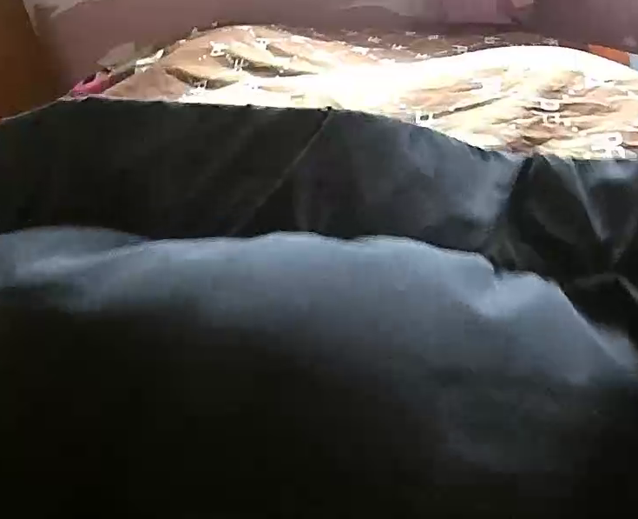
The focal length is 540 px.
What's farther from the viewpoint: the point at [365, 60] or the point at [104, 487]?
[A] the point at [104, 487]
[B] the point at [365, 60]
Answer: [B]
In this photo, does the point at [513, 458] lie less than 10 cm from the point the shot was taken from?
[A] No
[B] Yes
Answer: [B]
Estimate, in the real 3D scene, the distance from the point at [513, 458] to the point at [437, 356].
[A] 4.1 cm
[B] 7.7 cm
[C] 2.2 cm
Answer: [C]
